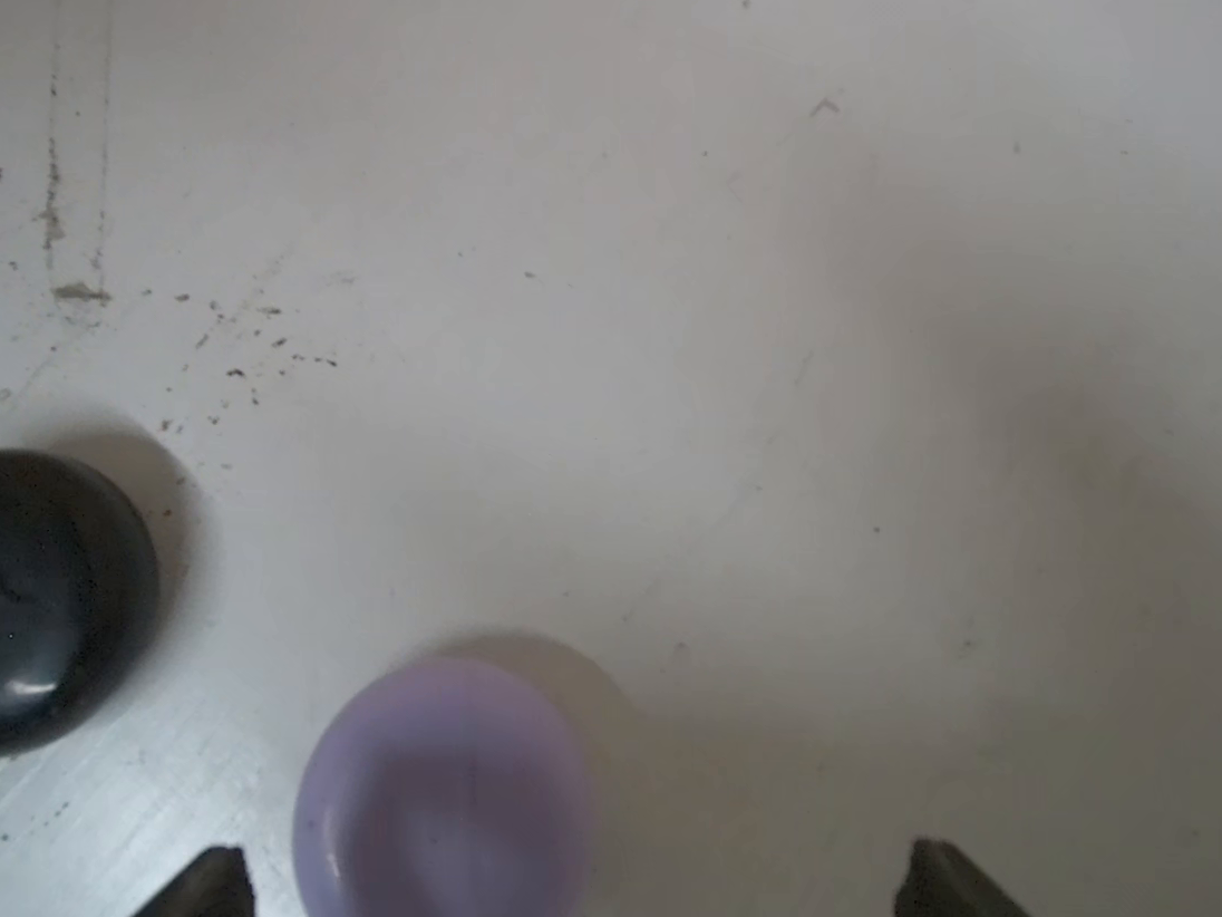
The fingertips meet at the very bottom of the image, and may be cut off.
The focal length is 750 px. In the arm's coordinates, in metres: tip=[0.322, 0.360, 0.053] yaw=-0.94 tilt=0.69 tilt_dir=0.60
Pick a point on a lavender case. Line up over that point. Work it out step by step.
Lavender case: pixel (440, 830)
Going straight down, the gripper lands at: (563, 838)
Offset right in the image ~ -0.019 m
Offset up in the image ~ 0.001 m
Image right, in the arm's axes = (cos(yaw), sin(yaw)) = (cos(-0.94), sin(-0.94)) = (0.590, -0.808)
Image up, in the arm's axes = (-sin(yaw), cos(yaw)) = (0.808, 0.590)
Move = offset right * image right + offset up * image up = -0.019 * (0.590, -0.808) + 0.001 * (0.808, 0.590) = (-0.010, 0.016) m
Target = tip + move = (0.322, 0.360) + (-0.010, 0.016) = (0.312, 0.376) m
Length of the move = sqrt((-0.010)**2 + 0.016**2) = 0.019 m
Lined up already (within 0.02 m)? 0.019 < 0.02, so yes
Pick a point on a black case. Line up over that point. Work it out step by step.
Black case: pixel (0, 599)
Going straight down, the gripper lands at: (563, 838)
Offset right in the image ~ -0.093 m
Offset up in the image ~ 0.034 m
Image right, in the arm's axes = (cos(yaw), sin(yaw)) = (cos(-0.94), sin(-0.94)) = (0.590, -0.808)
Image up, in the arm's axes = (-sin(yaw), cos(yaw)) = (0.808, 0.590)
Move = offset right * image right + offset up * image up = -0.093 * (0.590, -0.808) + 0.034 * (0.808, 0.590) = (-0.027, 0.095) m
Target = tip + move = (0.322, 0.360) + (-0.027, 0.095) = (0.295, 0.455) m
Length of the move = sqrt((-0.027)**2 + 0.095**2) = 0.099 m
Lined up already (within 0.02 m)? 0.099 >= 0.02, so no
